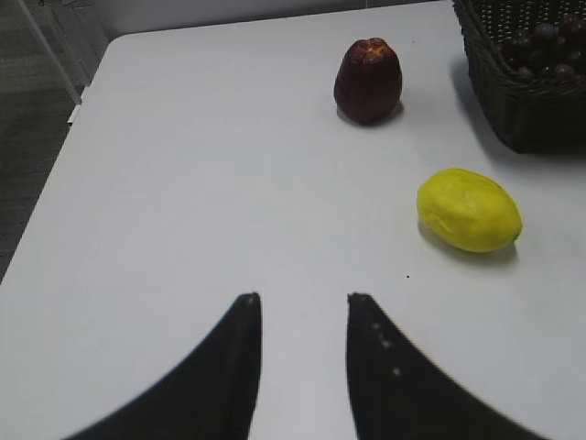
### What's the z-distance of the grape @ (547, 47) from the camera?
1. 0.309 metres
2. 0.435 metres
2.

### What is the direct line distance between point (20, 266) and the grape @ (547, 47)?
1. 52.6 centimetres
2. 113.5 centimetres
1.

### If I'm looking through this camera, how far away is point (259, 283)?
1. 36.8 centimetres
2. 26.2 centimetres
1.

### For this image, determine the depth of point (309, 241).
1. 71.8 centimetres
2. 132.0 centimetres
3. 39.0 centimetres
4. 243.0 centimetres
3.

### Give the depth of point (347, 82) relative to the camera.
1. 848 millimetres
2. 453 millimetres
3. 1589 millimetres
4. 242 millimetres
2.

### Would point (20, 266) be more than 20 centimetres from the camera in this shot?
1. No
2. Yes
2.

